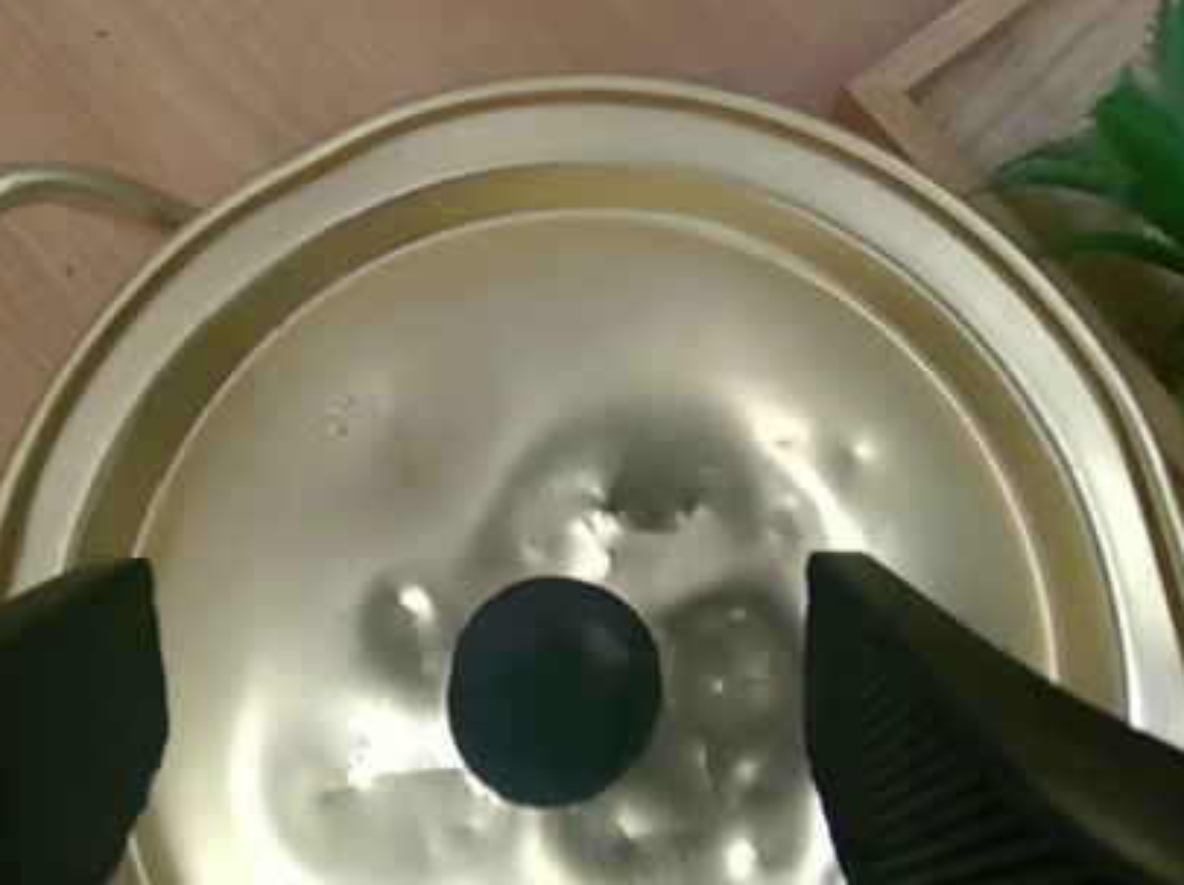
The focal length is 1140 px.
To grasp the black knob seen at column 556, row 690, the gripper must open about 1 inch.
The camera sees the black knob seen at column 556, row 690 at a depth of 5 inches.
